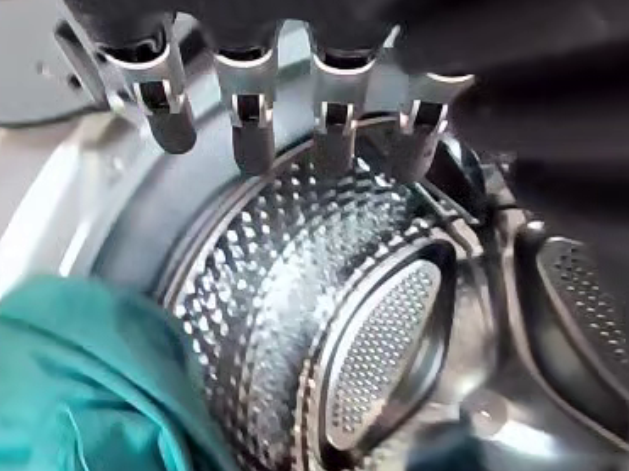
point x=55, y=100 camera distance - 0.322 m
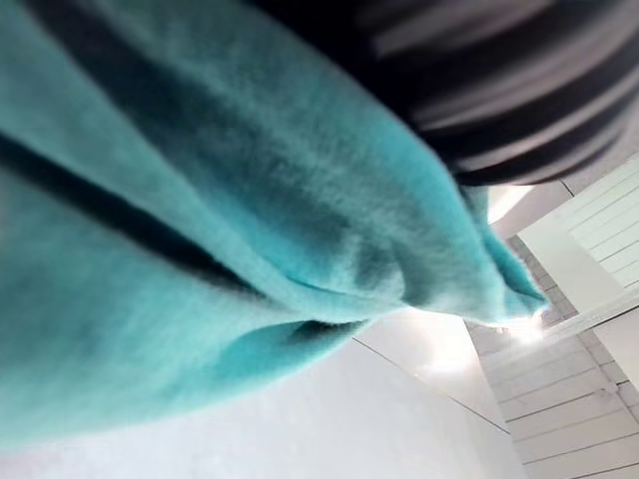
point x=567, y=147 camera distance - 0.061 m
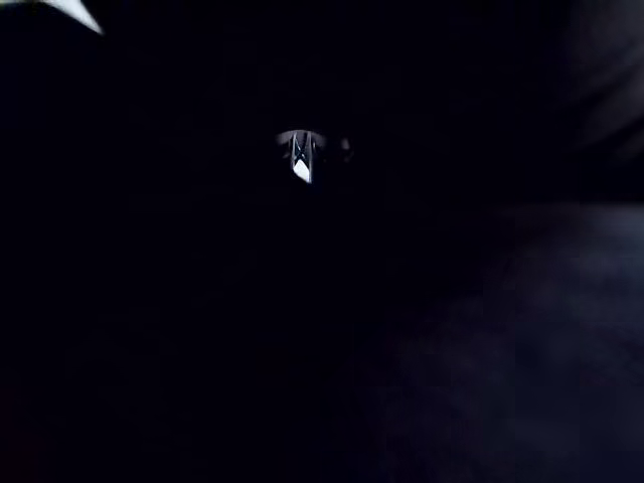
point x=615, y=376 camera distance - 0.045 m
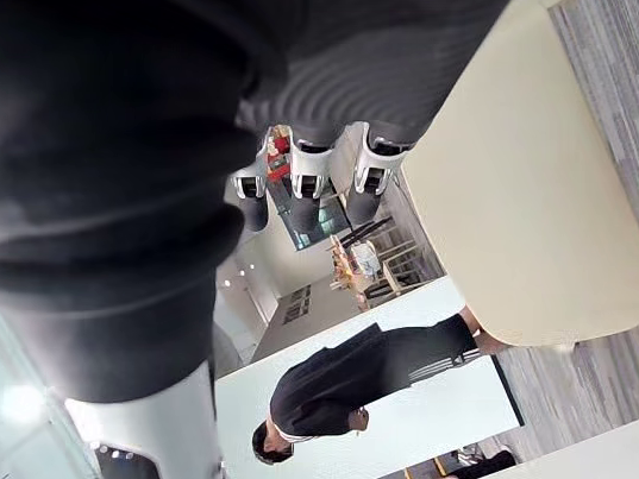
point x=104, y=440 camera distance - 0.058 m
